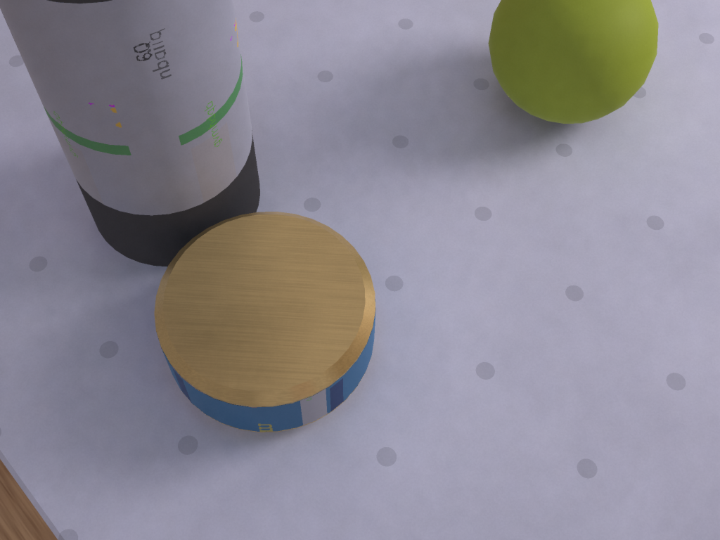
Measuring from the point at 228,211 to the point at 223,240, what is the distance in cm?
2.4

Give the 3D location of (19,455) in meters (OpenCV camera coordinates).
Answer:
(-0.131, 0.072, 0.348)

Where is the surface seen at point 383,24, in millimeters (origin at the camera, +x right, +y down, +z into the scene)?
(12, -127, 466)

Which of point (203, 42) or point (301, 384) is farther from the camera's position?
point (301, 384)

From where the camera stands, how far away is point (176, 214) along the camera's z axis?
14.16 inches

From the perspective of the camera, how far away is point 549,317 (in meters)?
0.381

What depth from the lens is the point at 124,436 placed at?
0.352 m

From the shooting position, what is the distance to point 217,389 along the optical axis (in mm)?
327

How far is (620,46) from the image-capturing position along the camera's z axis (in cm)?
38.1

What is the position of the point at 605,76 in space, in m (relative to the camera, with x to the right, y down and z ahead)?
(0.105, -0.082, 0.385)

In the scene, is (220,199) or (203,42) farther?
(220,199)

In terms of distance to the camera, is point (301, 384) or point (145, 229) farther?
point (145, 229)

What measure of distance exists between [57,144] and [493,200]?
0.206 meters

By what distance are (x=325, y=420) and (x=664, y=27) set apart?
275 mm

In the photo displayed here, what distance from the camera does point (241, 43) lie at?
0.459m

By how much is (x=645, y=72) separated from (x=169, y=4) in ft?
0.725

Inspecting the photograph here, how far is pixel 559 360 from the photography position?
1.217ft

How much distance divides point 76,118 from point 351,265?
0.375ft

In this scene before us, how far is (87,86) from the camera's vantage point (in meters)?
0.294

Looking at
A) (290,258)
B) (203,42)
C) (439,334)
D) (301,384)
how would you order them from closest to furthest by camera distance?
1. (203,42)
2. (301,384)
3. (290,258)
4. (439,334)

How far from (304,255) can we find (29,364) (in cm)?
12.2

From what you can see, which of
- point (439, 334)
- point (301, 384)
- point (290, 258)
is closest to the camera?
point (301, 384)

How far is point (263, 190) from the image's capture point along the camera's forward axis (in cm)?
41.3
